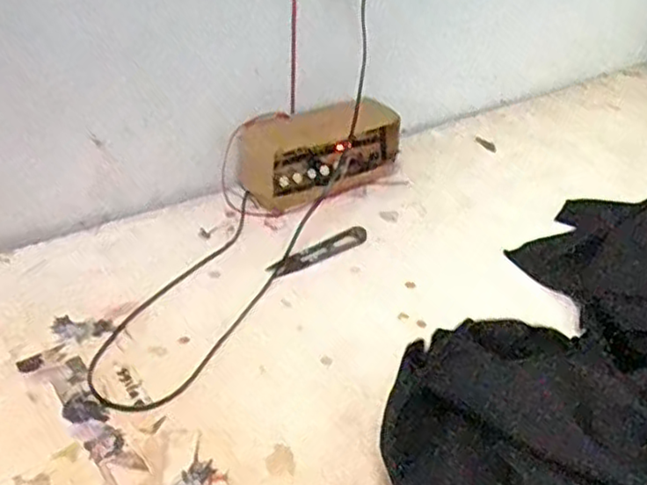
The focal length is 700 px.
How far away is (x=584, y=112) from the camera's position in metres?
1.003

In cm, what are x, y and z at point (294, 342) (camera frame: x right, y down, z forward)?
(-2.5, 8.6, 60.5)

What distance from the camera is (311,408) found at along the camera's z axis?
1.771ft

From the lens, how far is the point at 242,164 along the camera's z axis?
2.570 feet

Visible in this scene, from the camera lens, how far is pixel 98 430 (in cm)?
51.8

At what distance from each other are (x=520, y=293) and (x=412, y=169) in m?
0.234

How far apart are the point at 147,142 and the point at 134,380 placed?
12.41 inches

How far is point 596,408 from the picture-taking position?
17.30 inches

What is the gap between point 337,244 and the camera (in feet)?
2.332

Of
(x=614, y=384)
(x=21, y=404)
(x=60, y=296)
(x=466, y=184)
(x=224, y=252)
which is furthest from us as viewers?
(x=466, y=184)

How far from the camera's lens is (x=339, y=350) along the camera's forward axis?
1.971 ft

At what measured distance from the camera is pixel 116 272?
0.659 metres

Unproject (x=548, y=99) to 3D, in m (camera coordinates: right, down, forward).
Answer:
(0.338, -0.214, 1.032)

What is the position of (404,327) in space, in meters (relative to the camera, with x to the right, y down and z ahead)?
(0.072, 0.075, 0.619)

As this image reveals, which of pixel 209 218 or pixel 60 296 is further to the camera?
pixel 209 218

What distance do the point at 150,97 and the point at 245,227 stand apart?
16.7 centimetres

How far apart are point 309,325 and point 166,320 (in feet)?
0.409

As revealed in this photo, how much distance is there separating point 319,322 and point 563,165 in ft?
1.388

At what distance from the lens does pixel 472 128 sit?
946 millimetres

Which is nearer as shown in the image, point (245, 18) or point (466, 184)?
point (245, 18)

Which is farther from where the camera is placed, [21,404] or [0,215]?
[0,215]

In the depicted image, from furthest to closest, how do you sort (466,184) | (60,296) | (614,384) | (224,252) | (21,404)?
(466,184) → (224,252) → (60,296) → (21,404) → (614,384)

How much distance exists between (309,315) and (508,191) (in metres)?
0.309
